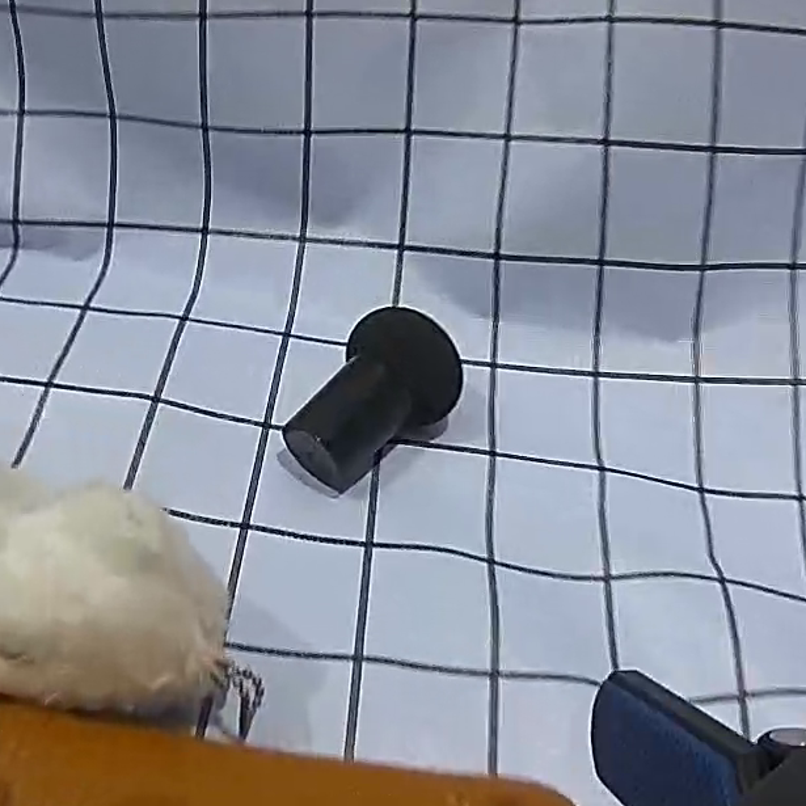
Would tapping the plush toy from the right move it closer to the middle of the image?
no

Does `assert z(the black knob) <= z(the plush toy)` pass, with z the distance along the camera's optical axis?
no

Once the photo is flipped left to right, which side of the frame holds the plush toy, left or right?
right

Suppose the lens is sharp at the distance of the black knob. Is the plush toy blurry from being in front of the focus or behind the focus?
in front of the focus

